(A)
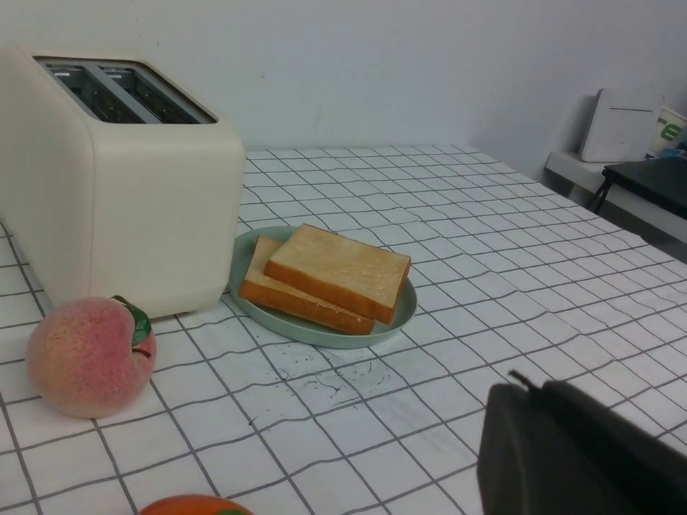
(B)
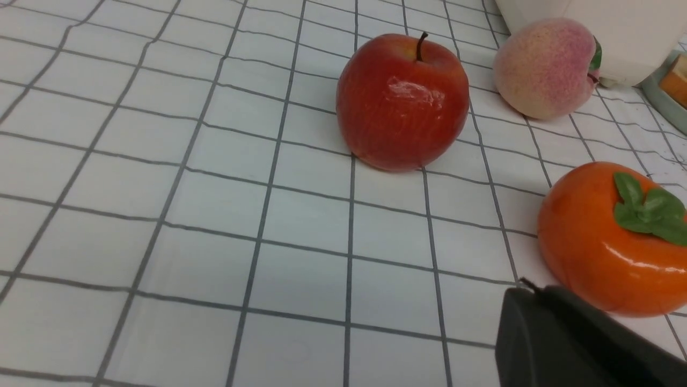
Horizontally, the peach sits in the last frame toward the right.
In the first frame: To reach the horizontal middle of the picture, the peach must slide right.
